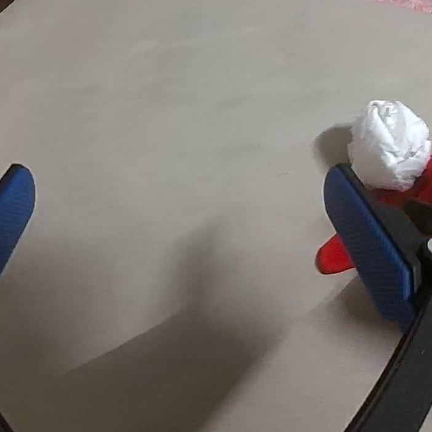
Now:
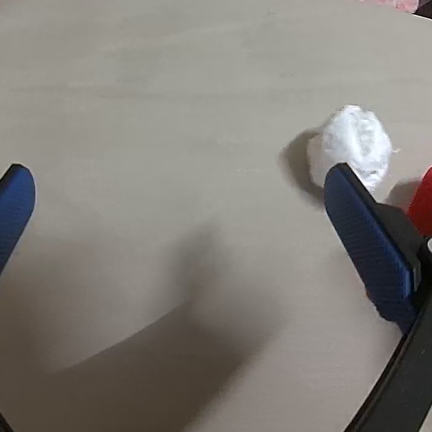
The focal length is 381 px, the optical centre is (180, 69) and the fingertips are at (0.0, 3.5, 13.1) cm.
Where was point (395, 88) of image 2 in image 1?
[415, 89]
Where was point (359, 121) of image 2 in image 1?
[391, 114]
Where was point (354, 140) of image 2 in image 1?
[387, 132]
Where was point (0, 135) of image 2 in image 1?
[13, 137]
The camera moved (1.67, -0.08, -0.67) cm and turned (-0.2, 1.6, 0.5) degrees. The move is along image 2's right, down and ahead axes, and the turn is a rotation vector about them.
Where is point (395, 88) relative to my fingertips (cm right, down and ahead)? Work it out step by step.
In image 1: (415, 89)
Lens distortion: too large to triangulate
Estimated depth ≈ 28.9 cm
Right of the camera ≈ 18.5 cm
Down from the camera ≈ 1.7 cm
From the fingertips = (right, down, depth) - fingertips = (18.5, 1.7, 28.9) - (0.0, 3.5, 13.1) = (18.5, -1.8, 15.8) cm
Between the fingers? no
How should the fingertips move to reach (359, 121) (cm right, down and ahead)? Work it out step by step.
In image 1: (391, 114)
Lens distortion: too large to triangulate
Estimated depth ≈ 20.0 cm
Right of the camera ≈ 10.3 cm
Down from the camera ≈ 3.0 cm
From the fingertips = (right, down, depth) - fingertips = (10.3, 3.0, 20.0) - (0.0, 3.5, 13.1) = (10.3, -0.5, 6.9) cm
Between the fingers? no
